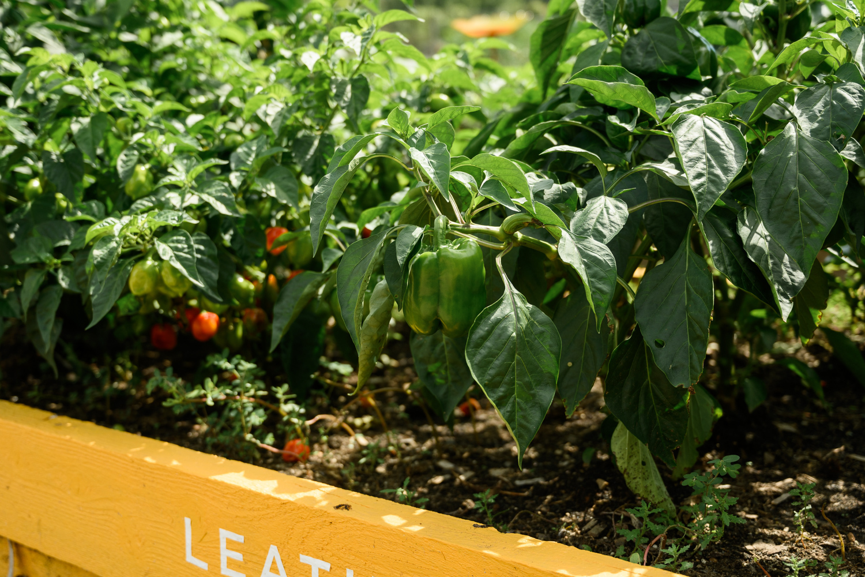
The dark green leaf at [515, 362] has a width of 5.9 centimetres.
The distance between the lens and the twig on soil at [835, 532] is 67.7 centimetres.
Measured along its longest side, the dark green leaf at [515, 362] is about 12.7 centimetres.
